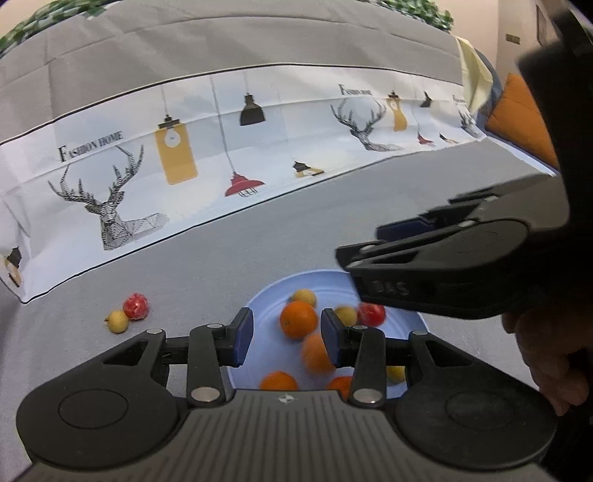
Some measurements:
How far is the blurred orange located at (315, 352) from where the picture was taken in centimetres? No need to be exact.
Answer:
24cm from the camera.
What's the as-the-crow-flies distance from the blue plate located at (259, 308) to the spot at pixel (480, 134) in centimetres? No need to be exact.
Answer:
Somewhere around 118cm.
